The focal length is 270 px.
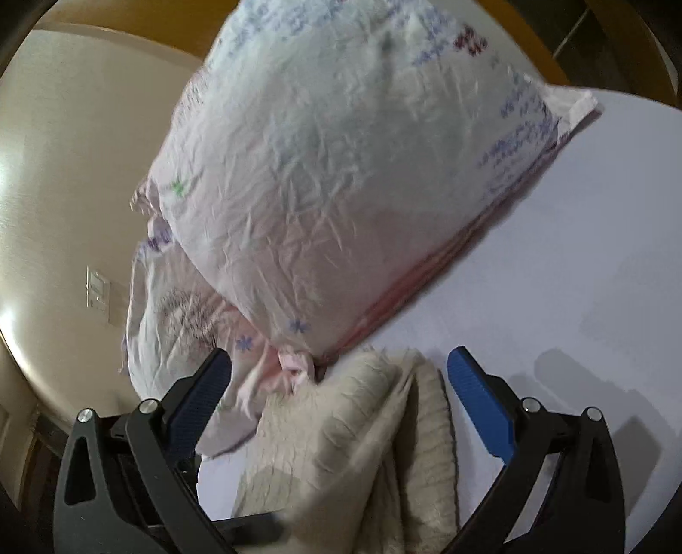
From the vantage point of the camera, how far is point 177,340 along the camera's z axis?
0.339m

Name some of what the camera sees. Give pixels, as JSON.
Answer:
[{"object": "switch plate", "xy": [97, 293]}, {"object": "pale lilac bed sheet", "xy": [576, 264]}]

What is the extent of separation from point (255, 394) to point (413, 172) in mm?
351

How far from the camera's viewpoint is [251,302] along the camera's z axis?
0.272 m

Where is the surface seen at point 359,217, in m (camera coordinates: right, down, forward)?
(0.015, -0.048, 0.210)

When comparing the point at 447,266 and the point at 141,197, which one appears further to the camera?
the point at 141,197

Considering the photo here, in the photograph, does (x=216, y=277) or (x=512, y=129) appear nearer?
(x=512, y=129)

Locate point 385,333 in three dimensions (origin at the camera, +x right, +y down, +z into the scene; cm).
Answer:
(4.7, 6.0, 27.3)

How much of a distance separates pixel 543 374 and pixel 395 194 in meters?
0.168

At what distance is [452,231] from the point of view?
0.747ft

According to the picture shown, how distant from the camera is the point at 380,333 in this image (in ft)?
0.914

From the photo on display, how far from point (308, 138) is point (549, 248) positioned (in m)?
0.197

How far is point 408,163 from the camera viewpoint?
0.185 meters

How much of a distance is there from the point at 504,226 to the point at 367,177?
0.130 meters

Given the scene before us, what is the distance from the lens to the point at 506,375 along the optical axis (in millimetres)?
135

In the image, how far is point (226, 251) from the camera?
0.801 feet

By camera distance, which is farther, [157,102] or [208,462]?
[208,462]

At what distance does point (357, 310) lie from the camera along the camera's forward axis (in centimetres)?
27.6
